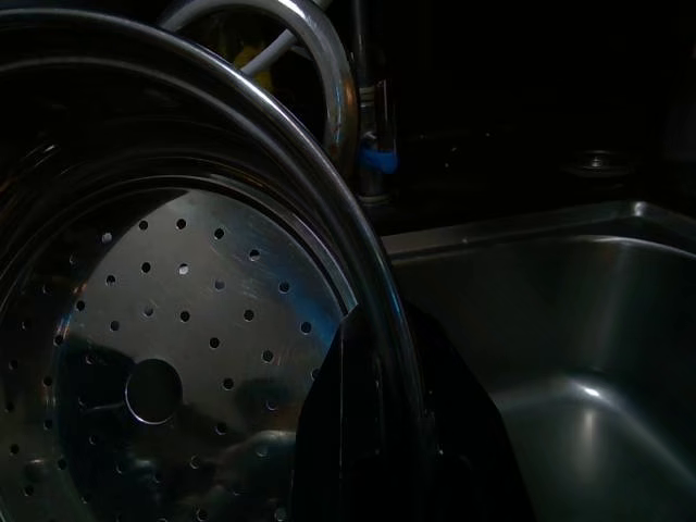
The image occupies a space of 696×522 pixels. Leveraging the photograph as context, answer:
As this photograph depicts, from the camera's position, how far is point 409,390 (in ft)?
0.226

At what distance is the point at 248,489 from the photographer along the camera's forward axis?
133mm

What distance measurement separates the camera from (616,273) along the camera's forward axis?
39.2 centimetres

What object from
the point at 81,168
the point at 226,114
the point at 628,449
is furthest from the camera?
the point at 628,449

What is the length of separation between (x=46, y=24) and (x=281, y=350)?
98 millimetres

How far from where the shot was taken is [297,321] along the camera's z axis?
136 mm

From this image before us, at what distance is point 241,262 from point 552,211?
35.6 cm

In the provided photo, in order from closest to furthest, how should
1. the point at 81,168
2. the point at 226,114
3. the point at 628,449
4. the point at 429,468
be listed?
1. the point at 429,468
2. the point at 226,114
3. the point at 81,168
4. the point at 628,449

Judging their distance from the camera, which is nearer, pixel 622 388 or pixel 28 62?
pixel 28 62

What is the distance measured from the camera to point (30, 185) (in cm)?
13.9

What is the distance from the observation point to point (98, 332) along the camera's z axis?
0.152 m

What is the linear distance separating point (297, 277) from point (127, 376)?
0.070 m

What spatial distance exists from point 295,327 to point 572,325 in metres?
0.364

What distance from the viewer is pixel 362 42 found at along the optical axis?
374 millimetres

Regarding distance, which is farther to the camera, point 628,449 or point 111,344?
point 628,449

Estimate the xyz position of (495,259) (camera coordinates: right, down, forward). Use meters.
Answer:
(0.132, 0.006, 0.393)

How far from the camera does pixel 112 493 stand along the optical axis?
0.464ft

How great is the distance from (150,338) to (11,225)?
0.187 feet

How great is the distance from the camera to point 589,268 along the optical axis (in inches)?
15.63

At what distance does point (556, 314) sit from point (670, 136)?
9.22 inches

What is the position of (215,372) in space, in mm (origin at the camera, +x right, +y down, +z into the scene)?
(-43, 39, 142)

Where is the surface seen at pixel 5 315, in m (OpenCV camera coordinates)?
(-0.116, 0.021, 0.148)

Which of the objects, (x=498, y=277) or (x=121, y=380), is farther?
(x=498, y=277)
